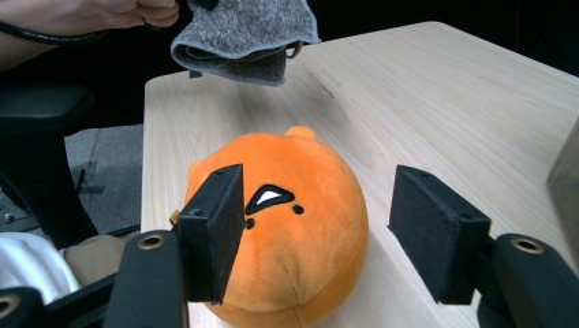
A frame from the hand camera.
Would the surface at column 551, row 149 be more than 0.56 m from the camera in this shot?
no
which one is more distant the surface at column 324, row 182 or the surface at column 514, row 149
surface at column 514, row 149
Kindly provide the distance between the surface at column 249, row 71 and the surface at column 551, row 149. Measure in meters. Just the number.
0.333
which one is more distant the surface at column 249, row 71 or the surface at column 287, row 243
surface at column 249, row 71
Looking at this photo, what's the depth of the surface at column 560, row 129, in meters? Just the number.
0.341
